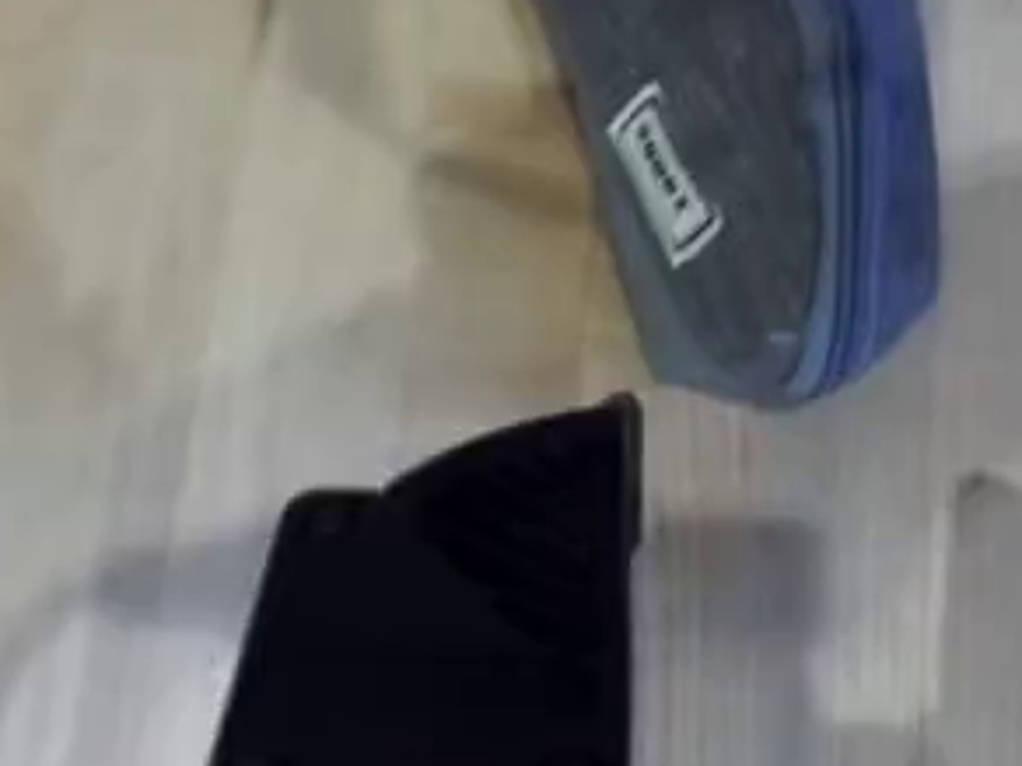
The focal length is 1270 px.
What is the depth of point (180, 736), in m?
0.29
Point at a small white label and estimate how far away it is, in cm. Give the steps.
Position in the image: (684, 218)
Edges: (629, 102), (699, 251)
Size in the image = √((699 - 629)² + (251 - 102)²) = 165 px
Actual size ≈ 4.0 cm
Depth = focal length · actual size / size in the image = 1270 · 4.0 / 165 = 30.8 cm
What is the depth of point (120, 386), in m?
0.31
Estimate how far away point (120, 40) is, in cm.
32.8
